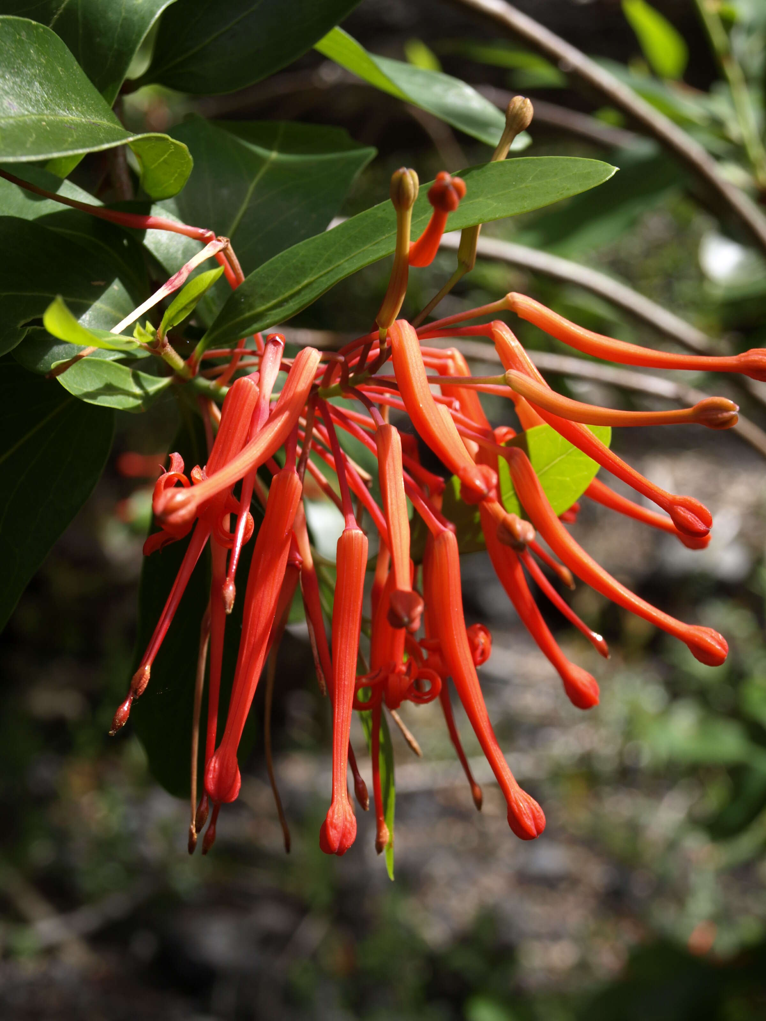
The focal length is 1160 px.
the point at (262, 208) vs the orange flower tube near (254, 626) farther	point at (262, 208)
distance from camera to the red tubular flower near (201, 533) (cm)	12
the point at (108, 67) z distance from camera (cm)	13
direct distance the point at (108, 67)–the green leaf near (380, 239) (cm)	4
